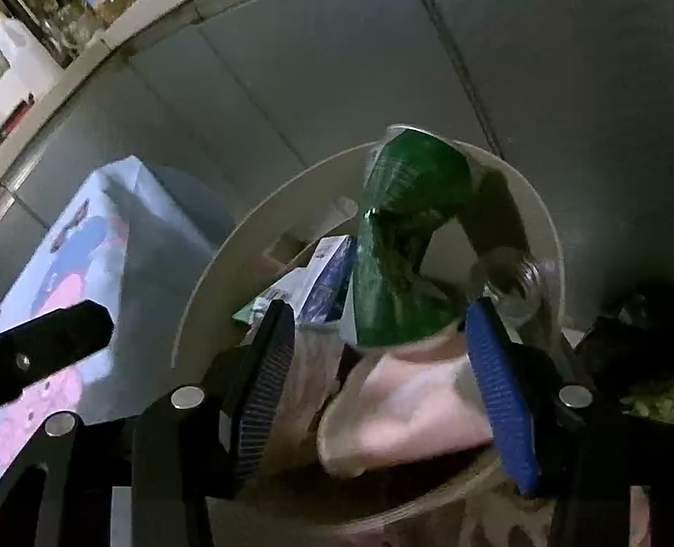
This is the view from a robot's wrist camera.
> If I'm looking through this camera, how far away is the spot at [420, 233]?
Approximately 179 millimeters
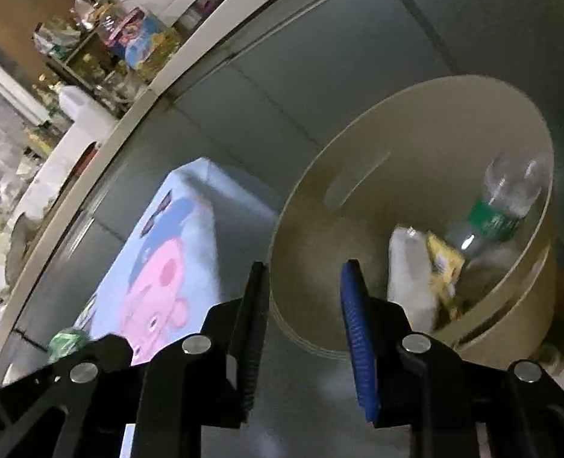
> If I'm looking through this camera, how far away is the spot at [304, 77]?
Approximately 545 millimeters
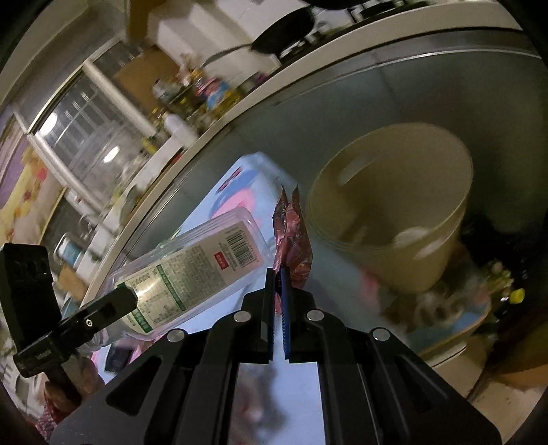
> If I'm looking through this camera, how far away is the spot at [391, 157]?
Approximately 285 millimeters
